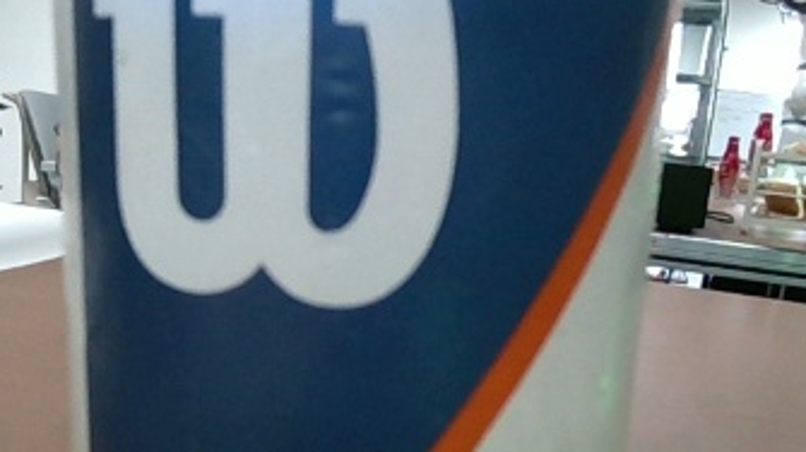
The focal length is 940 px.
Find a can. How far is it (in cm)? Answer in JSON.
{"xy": [366, 3], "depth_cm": 6.9}
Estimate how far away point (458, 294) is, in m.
0.076
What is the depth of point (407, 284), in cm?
7.5
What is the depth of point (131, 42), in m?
0.075
